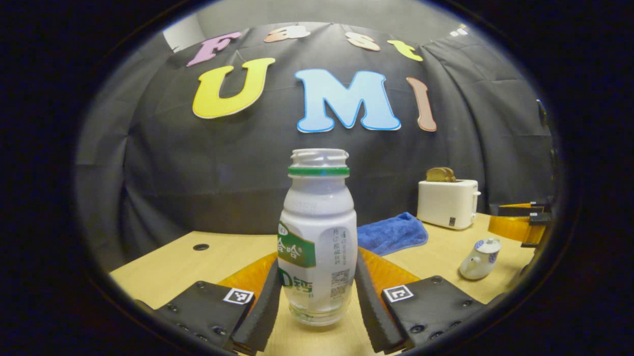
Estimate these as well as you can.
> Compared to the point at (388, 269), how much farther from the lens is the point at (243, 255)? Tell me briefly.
24.5 centimeters more distance.
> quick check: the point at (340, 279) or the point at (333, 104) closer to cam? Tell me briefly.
It's the point at (340, 279).
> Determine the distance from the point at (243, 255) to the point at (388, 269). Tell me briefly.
Roughly 37.3 centimeters.
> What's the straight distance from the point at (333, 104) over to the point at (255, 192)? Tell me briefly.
Around 40.2 centimeters.
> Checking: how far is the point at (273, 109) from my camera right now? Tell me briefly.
The point at (273, 109) sits about 45.2 centimeters away.
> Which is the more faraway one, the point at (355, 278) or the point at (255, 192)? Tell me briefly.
The point at (255, 192), it's more distant.
